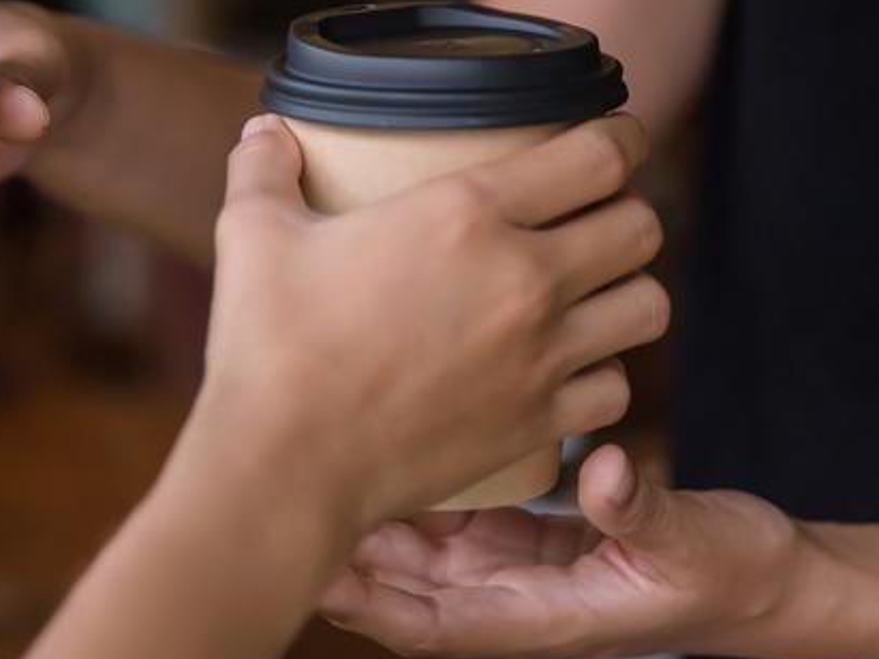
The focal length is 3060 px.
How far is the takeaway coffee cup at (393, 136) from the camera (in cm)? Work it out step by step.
Endpoints: (450, 1), (450, 511)
True size ≈ 12.1 cm
Size in pixels = 511 - 1 = 510 px
Distance from the camera = focal length · true size / size in pixels = 3060 · 12.1 / 510 = 72.6 cm
